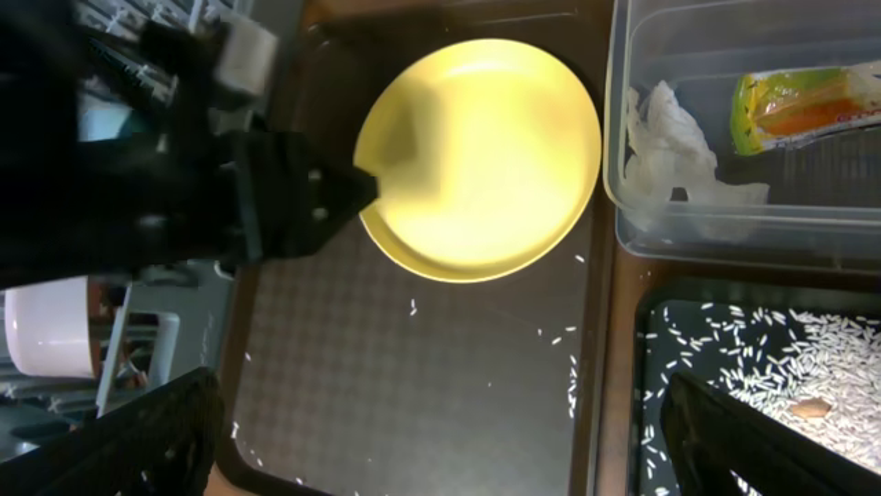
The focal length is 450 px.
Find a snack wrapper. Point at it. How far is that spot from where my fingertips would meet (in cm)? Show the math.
Where the fingertips would meet: pixel (435, 409), depth ≈ 9.5 cm
Snack wrapper: pixel (805, 109), depth ≈ 25.5 cm
Ahead = object depth - fingertip depth = 25.5 - 9.5 = 16.0 cm
Right of the fingertips ≈ 21.3 cm
Down from the fingertips ≈ -11.3 cm
Total distance = √(ahead² + right² + down²) = √(16.0² + 21.3² + (-11.3)²) = 28.9 cm
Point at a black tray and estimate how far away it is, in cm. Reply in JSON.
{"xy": [772, 372], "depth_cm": 25.1}
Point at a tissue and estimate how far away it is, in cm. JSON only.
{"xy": [675, 145], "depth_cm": 27.5}
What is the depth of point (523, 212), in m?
0.319
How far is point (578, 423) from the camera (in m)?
0.280
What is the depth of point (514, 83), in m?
0.342
